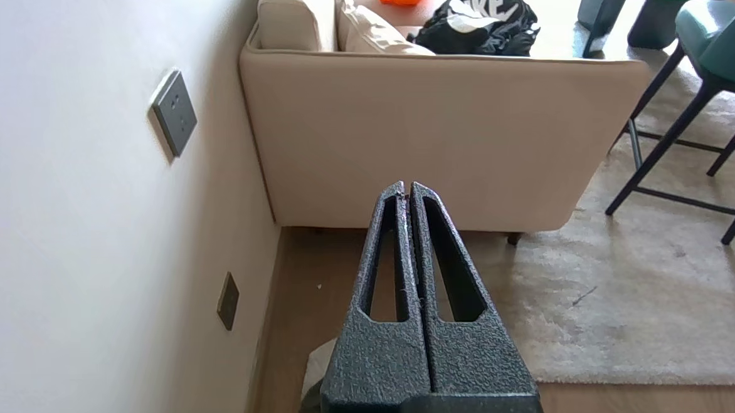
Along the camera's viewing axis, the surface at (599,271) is 49.8 inches out.
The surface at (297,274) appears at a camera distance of 49.0 inches.
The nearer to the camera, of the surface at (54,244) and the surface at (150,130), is the surface at (54,244).
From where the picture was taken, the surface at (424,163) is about 38.9 inches away.
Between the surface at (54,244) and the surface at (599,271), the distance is 53.6 inches.
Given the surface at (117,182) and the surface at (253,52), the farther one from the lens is the surface at (253,52).
